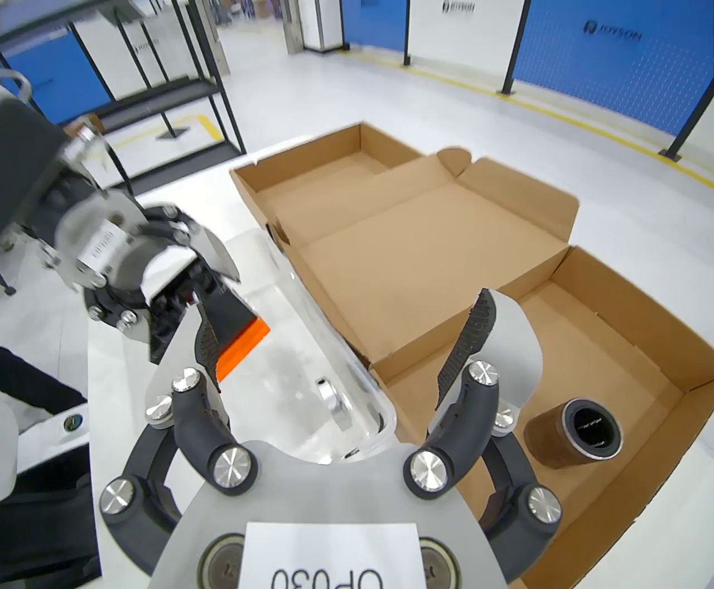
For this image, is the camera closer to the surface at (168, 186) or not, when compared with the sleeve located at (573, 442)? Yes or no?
no
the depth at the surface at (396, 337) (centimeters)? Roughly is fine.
28 cm
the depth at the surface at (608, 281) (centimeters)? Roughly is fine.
30 cm
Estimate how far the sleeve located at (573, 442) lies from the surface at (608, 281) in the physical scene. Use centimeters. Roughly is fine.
22 cm
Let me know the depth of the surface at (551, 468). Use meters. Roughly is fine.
0.25 m
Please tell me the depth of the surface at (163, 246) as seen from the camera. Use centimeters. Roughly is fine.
21 cm
